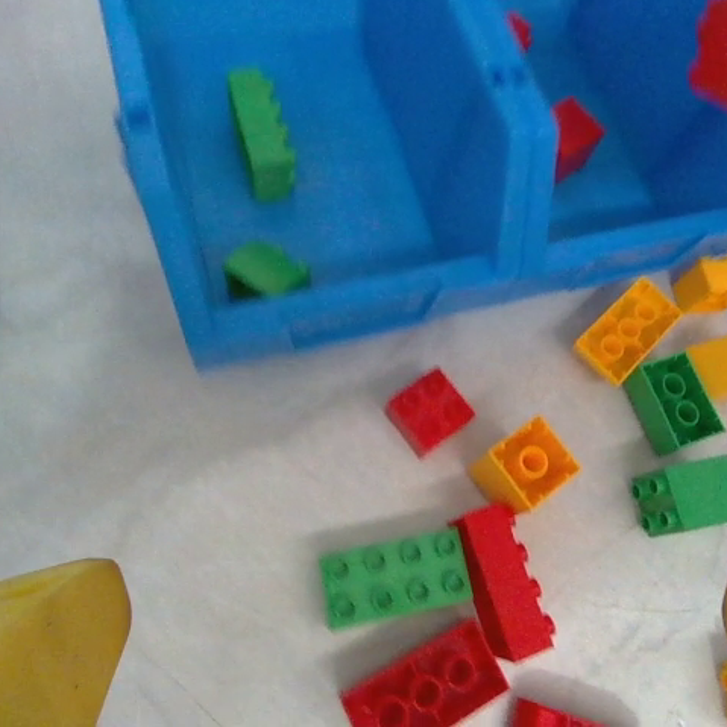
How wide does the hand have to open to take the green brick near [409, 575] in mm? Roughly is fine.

31 mm

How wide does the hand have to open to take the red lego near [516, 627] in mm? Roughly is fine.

25 mm

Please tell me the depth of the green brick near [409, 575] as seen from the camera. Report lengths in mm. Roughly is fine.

259 mm

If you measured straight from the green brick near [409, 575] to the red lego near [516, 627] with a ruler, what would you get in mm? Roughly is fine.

50 mm

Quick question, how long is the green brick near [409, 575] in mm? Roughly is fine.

62 mm

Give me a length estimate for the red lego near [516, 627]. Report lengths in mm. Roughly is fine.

63 mm

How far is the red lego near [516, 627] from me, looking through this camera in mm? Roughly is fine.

248 mm

